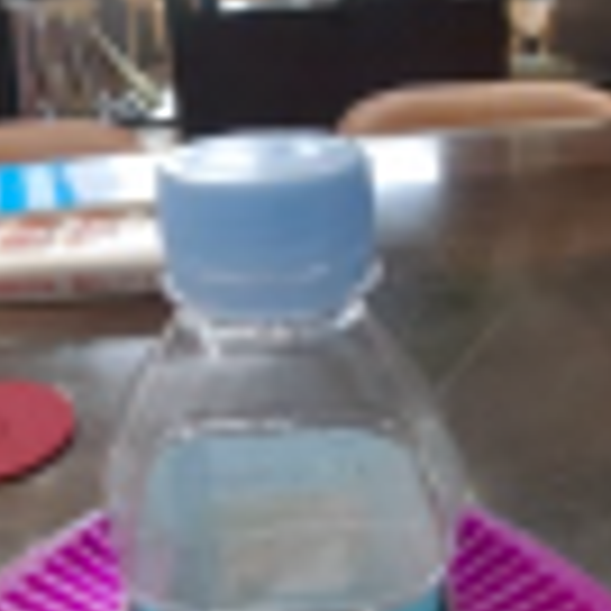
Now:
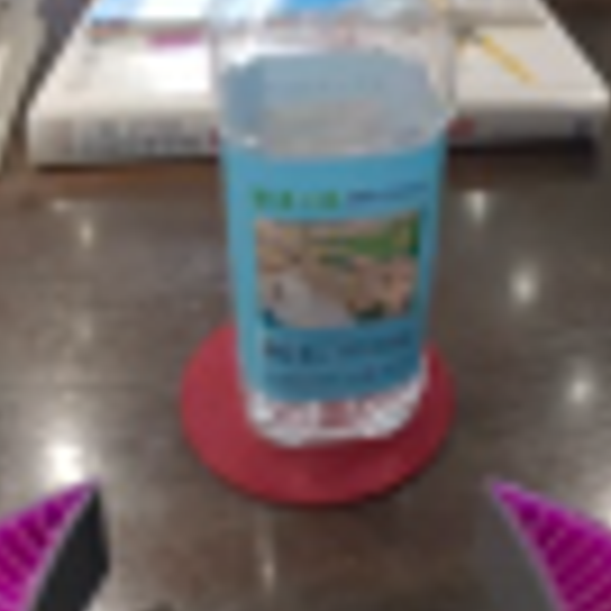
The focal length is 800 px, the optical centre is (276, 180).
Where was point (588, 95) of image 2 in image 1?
hidden
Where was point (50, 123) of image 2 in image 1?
out of view
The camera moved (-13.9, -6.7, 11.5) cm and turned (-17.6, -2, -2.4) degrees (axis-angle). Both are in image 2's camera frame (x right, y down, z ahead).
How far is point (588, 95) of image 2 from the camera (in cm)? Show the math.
In image 1: hidden, so can't triangulate
Estimated depth: about 36.9 cm
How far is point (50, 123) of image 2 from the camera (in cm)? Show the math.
In image 1: out of view, so can't triangulate
Estimated depth: about 36.7 cm
